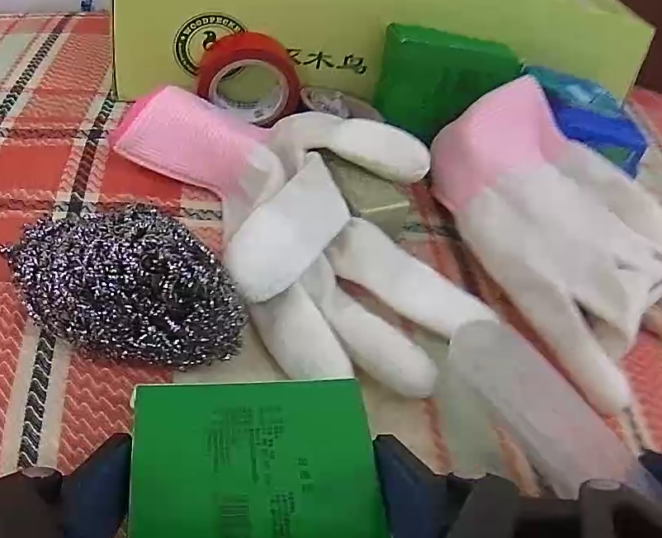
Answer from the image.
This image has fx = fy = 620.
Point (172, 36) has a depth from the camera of 255 millimeters.
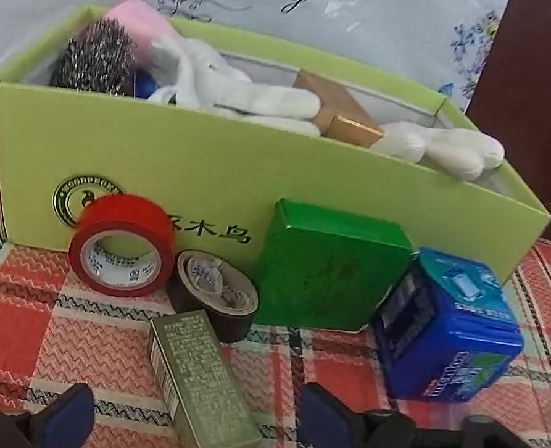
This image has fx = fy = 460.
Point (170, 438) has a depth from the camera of 153 millimeters.
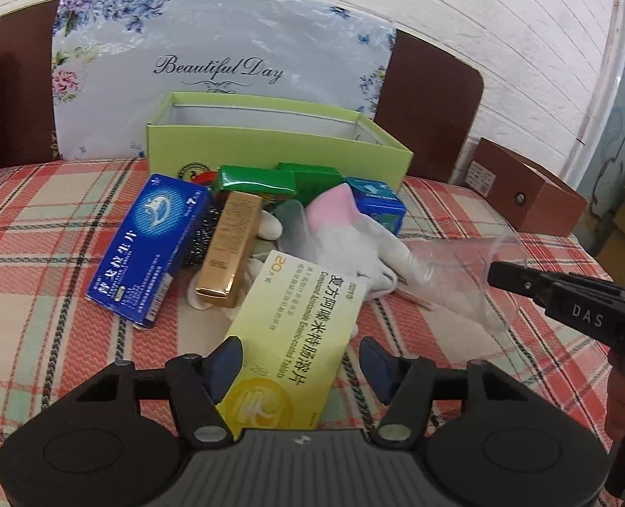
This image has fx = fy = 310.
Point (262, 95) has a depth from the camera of 382 millimeters.
